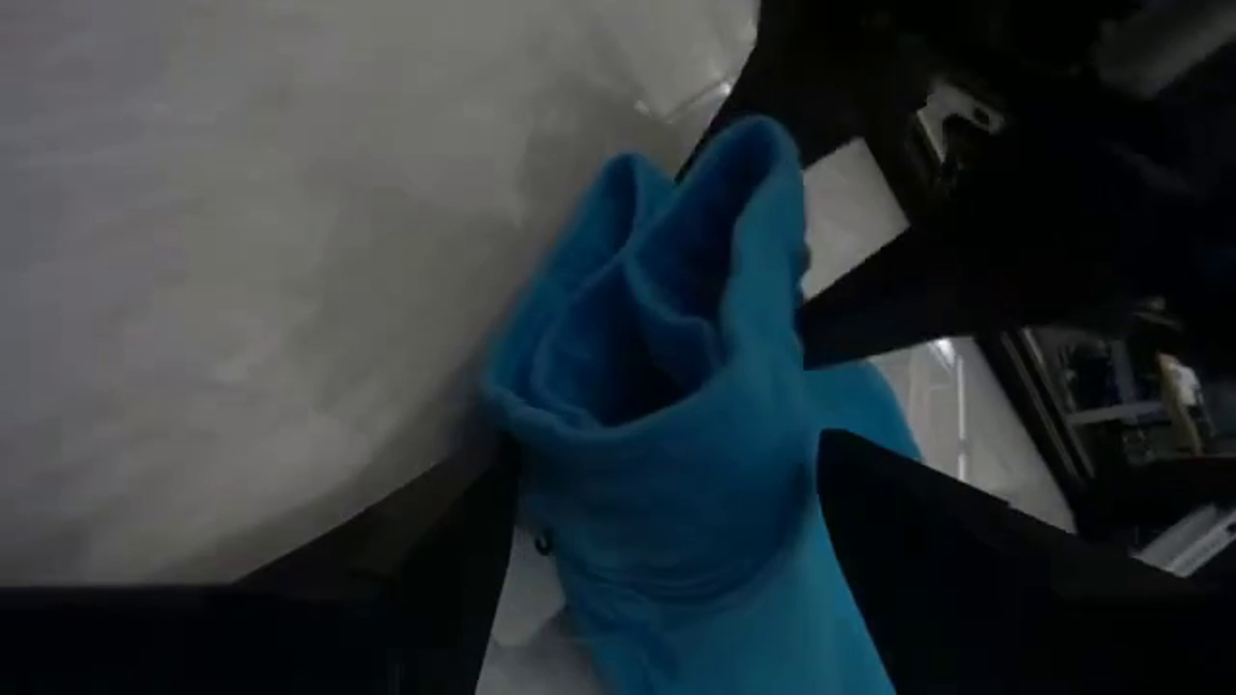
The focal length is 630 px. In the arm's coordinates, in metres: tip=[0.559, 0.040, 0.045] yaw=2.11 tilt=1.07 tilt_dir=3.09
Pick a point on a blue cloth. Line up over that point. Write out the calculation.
Blue cloth: pixel (657, 387)
Going straight down, the gripper lands at: (681, 462)
Gap right in the picture ~ 0.009 m (measured parallel to the ground, though from here the point appears left of the landing spot)
Gap up in the picture ~ 0.020 m
Picture right, in the arm's axes = (cos(yaw), sin(yaw)) = (cos(2.11), sin(2.11)) = (-0.513, 0.858)
Picture up, in the arm's axes = (-sin(yaw), cos(yaw)) = (-0.858, -0.513)
Move = gap right * picture right + gap up * picture up = 0.009 * (-0.513, 0.858) + 0.020 * (-0.858, -0.513) = (-0.022, -0.003) m
Target = tip + move = (0.559, 0.040) + (-0.022, -0.003) = (0.537, 0.037) m
Distance to move = sqrt((-0.022)**2 + (-0.003)**2) = 0.022 m
Lined up before moving (within 0.02 m)? 0.022 >= 0.02, so no
